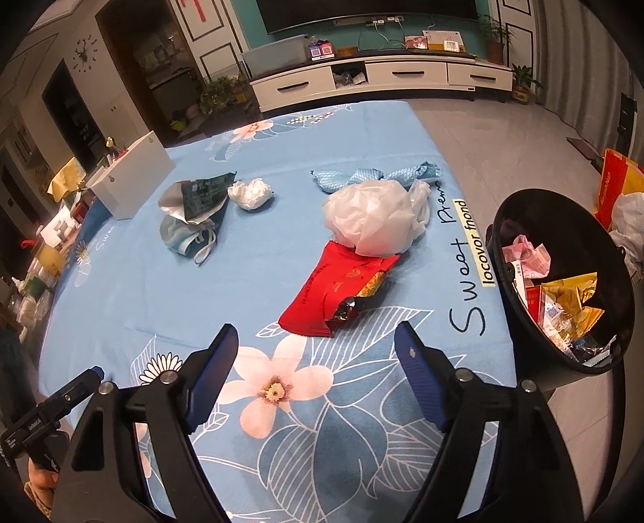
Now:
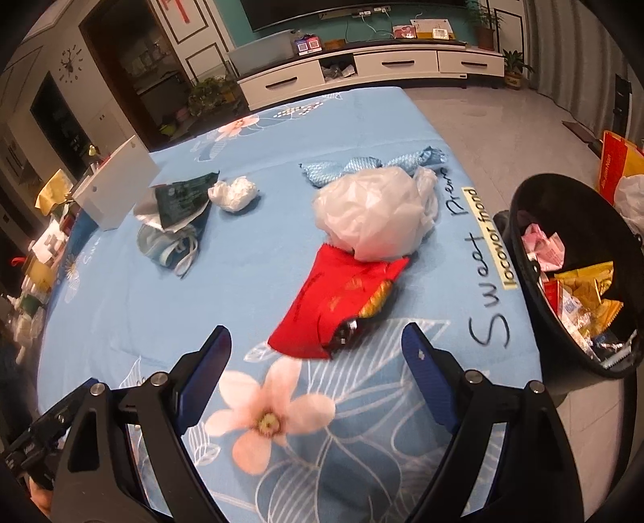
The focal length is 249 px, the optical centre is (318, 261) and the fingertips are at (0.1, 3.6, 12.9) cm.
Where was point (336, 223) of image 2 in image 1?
[342, 224]
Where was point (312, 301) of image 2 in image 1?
[319, 286]
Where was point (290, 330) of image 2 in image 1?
[299, 310]
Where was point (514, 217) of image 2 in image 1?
[497, 226]
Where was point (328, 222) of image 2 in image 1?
[335, 222]
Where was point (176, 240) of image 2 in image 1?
[196, 232]
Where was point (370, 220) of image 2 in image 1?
[370, 222]
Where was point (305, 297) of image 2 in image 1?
[313, 282]
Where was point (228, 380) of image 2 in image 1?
[241, 355]
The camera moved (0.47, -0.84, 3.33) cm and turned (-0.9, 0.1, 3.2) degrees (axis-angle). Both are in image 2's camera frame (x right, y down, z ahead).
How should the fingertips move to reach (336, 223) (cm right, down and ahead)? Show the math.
In image 1: (342, 224)
Lens distortion: small
Without the rotation = (342, 224) rotated by (0.9, -0.1, -3.2) degrees = (339, 219)
Parallax in y = 219 - 223 = -4 px, too small to triangulate
Depth by eye ≈ 14.4 cm
Right of the camera = (x - centre x) × depth / focal length = (336 - 318) × 14.4 / 249 = 1.0 cm
Down from the camera = (y - centre y) × depth / focal length = (223 - 261) × 14.4 / 249 = -2.2 cm
Offset = (right, down, depth) - fingertips = (1.0, -2.2, 14.4) - (0.1, 3.6, 12.9) = (0.9, -5.8, 1.5) cm
If I closed now, would that point be between the fingertips? no
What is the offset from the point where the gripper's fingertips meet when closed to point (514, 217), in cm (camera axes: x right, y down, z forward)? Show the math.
In image 1: (497, 226)
Lens distortion: too large to triangulate
Depth by eye ≈ 15.4 cm
Right of the camera ≈ 15.9 cm
Down from the camera ≈ -3.6 cm
Offset = (right, down, depth) - fingertips = (15.9, -3.6, 15.4) - (0.1, 3.6, 12.9) = (15.8, -7.2, 2.5) cm
If I closed now, would that point be between the fingertips? no
